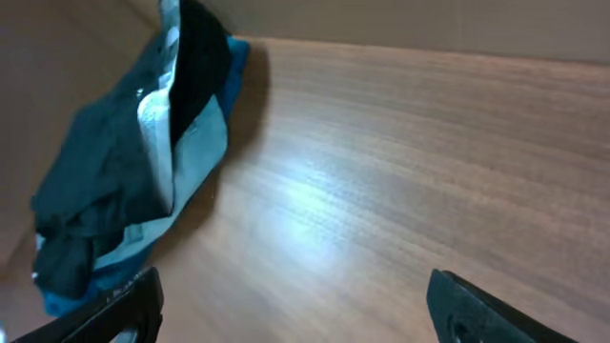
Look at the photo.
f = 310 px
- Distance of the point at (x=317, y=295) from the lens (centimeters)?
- The point at (x=317, y=295) sits about 35.6 centimeters away.
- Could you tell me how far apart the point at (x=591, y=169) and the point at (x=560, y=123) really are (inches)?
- roughly 2.1 inches
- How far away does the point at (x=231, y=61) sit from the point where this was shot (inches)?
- It's 22.3 inches away.
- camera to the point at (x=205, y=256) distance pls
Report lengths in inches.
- Approximately 18.1 inches.
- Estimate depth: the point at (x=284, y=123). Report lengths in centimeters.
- 48.5 centimeters from the camera.
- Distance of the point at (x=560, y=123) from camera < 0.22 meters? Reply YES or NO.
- NO
